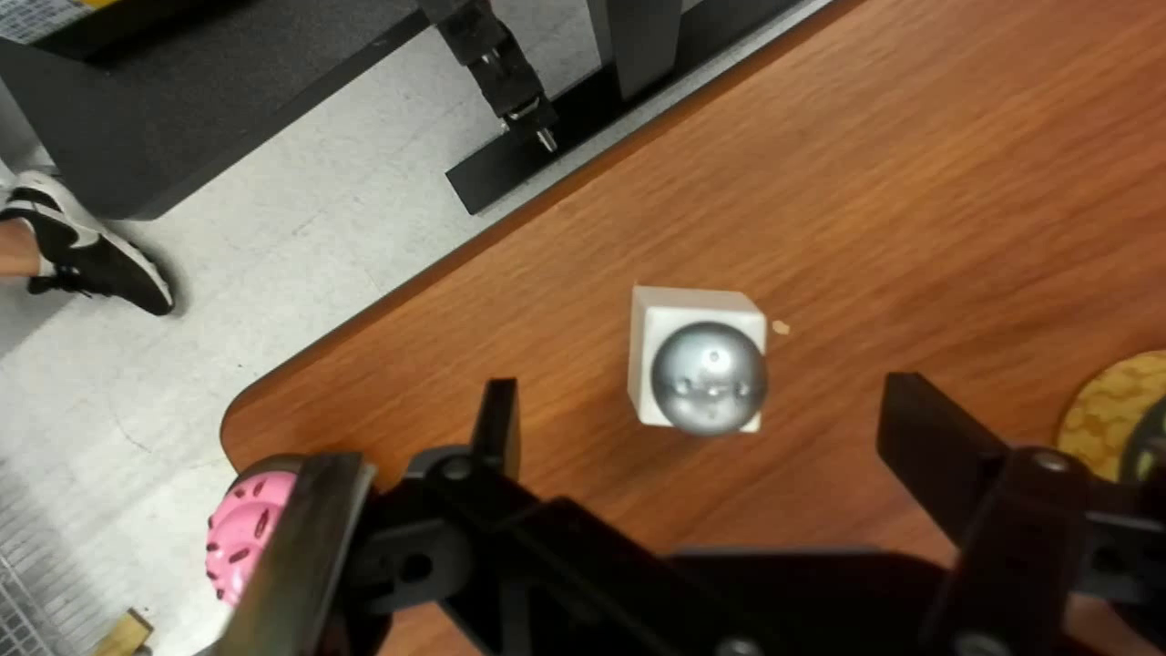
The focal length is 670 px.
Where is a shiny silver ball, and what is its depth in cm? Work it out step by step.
Position in the image: (710, 385)
Edges: (651, 379), (766, 379)
Size in the image = 766 - 651 = 115 px
Actual size ≈ 2.5 cm
Depth = focal length · actual size / size in the image = 670 · 2.5 / 115 = 14.6 cm
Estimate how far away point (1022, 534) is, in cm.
9.0
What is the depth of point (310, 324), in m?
1.028
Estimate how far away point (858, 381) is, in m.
0.219
